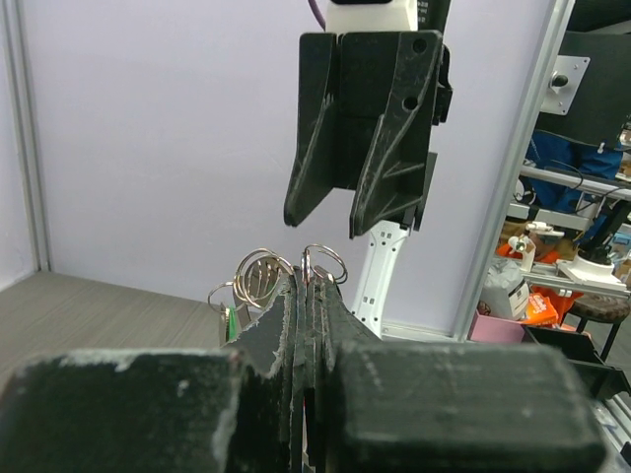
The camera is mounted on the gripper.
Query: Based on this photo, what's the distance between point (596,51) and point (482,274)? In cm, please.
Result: 49.2 cm.
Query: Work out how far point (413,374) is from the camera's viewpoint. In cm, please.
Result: 3.3 cm.
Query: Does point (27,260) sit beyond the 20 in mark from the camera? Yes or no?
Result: Yes.
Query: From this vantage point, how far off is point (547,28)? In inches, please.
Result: 26.1 in.
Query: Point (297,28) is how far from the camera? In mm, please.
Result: 712 mm.
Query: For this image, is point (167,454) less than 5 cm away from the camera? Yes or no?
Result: Yes.
